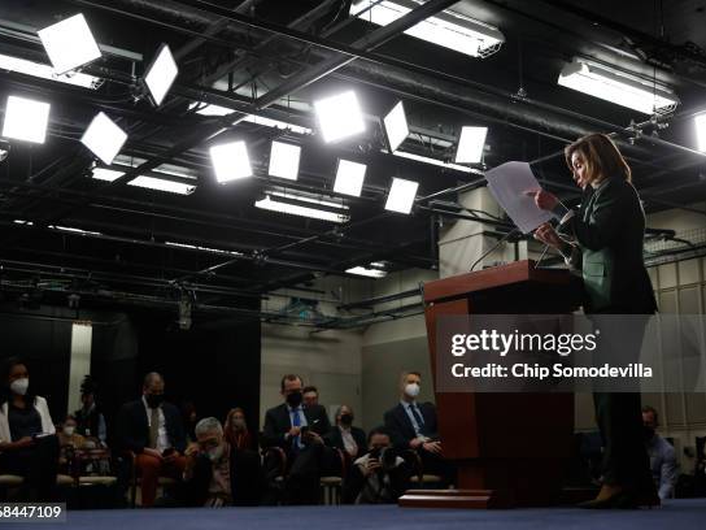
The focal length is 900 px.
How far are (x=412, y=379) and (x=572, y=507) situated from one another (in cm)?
438

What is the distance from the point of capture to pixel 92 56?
17.6 feet

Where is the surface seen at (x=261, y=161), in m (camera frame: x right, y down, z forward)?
(-0.88, -0.99, 8.65)

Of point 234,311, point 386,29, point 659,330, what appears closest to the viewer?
point 659,330

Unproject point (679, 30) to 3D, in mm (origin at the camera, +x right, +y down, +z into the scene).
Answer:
(2451, -1759, 6711)

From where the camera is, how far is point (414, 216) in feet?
33.9

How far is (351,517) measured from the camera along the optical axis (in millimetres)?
2176

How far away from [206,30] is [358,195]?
2.67m

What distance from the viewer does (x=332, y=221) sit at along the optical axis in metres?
10.9

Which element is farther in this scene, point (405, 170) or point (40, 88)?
point (405, 170)

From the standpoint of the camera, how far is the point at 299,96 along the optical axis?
7.59 meters

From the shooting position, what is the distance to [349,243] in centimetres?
1129

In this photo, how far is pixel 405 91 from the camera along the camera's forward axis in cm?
661

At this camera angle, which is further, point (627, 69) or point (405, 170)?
point (405, 170)

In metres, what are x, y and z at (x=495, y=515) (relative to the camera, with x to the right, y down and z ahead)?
(0.33, 0.58, 2.07)

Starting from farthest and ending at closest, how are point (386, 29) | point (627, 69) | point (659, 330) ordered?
1. point (627, 69)
2. point (386, 29)
3. point (659, 330)

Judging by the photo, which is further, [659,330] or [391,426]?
[391,426]

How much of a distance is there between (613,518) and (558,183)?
749 centimetres

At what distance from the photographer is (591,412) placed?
1094cm

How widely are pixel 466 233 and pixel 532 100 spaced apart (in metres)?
3.15

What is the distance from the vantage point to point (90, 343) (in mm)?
14509

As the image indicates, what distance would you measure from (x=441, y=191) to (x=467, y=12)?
304 cm

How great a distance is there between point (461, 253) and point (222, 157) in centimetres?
356
